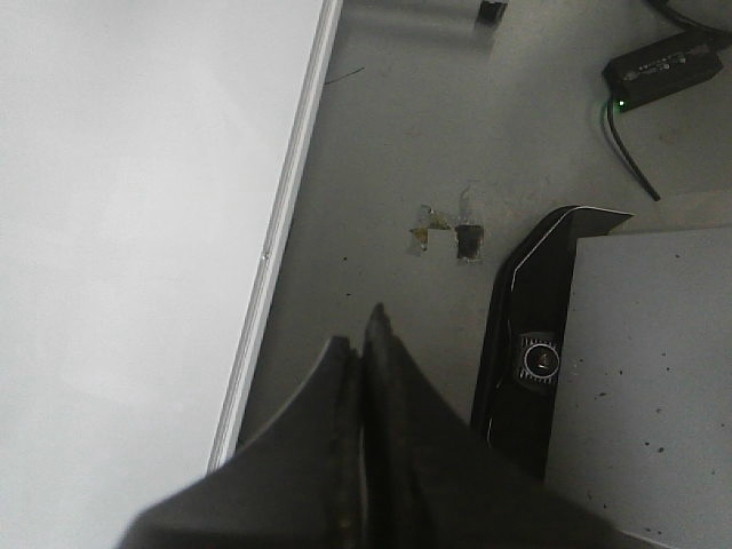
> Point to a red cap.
Red cap not found.
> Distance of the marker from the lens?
Can't see any marker.
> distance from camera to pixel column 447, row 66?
1.106 m.
